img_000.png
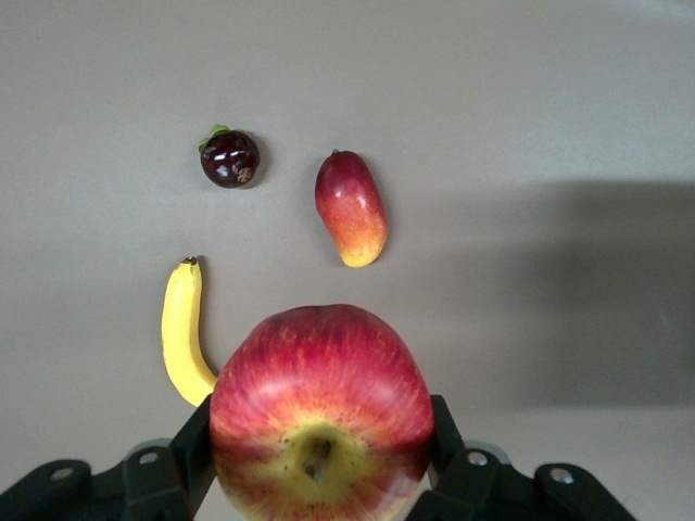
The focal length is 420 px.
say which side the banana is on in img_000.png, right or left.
left
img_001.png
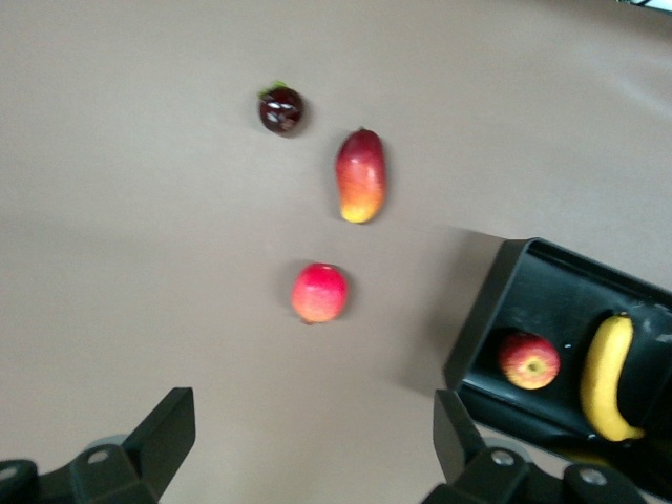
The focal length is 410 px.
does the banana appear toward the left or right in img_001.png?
right
